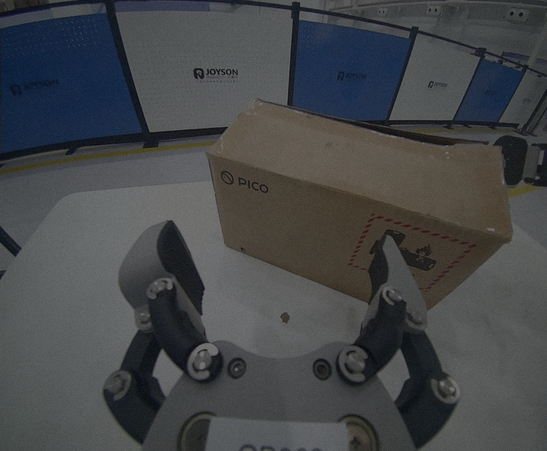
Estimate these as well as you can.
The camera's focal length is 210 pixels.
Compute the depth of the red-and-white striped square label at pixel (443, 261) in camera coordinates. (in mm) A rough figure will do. 199 mm
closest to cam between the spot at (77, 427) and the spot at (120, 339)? The spot at (77, 427)
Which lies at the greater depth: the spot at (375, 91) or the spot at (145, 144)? The spot at (375, 91)
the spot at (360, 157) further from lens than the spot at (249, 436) Yes
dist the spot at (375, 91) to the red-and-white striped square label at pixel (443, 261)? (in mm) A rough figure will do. 2987 mm
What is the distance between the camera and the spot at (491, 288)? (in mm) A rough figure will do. 312 mm
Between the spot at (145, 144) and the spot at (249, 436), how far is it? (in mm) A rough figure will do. 2501 mm
